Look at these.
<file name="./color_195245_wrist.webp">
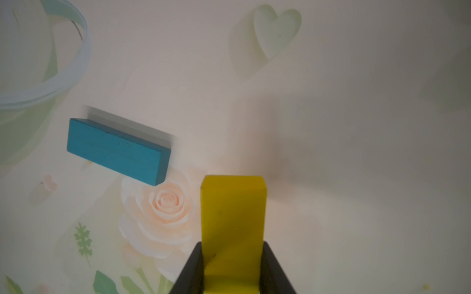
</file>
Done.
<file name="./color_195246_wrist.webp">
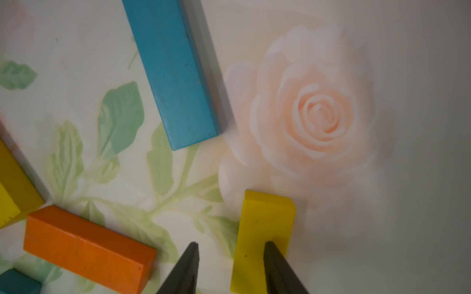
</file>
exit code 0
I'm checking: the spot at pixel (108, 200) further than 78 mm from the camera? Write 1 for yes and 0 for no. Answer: 1
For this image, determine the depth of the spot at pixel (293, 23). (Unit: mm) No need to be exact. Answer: About 94 mm.
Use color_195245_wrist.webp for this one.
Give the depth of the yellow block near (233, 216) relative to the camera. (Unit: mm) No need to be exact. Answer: About 74 mm from the camera.
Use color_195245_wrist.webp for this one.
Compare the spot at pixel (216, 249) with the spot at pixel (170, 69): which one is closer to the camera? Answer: The spot at pixel (216, 249) is nearer the lens.
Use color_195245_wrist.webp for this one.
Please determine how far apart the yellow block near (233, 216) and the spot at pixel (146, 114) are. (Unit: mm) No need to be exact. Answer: About 123 mm.
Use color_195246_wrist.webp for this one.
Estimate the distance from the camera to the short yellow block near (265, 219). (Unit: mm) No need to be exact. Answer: 96 mm or so.
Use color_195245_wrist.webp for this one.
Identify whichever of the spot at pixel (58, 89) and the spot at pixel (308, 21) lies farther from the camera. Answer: The farther one is the spot at pixel (58, 89).
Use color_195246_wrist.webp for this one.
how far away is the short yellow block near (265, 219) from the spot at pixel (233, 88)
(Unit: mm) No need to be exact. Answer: Looks like 75 mm.
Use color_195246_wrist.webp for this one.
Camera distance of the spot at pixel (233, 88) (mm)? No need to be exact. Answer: Around 102 mm.
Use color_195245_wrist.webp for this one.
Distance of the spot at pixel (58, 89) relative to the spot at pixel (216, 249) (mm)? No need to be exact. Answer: Best guess: 212 mm.
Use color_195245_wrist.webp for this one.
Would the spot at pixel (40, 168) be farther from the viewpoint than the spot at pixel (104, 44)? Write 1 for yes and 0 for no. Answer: 1
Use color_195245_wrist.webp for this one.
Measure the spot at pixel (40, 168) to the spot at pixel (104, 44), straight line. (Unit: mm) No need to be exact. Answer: Estimated: 147 mm.
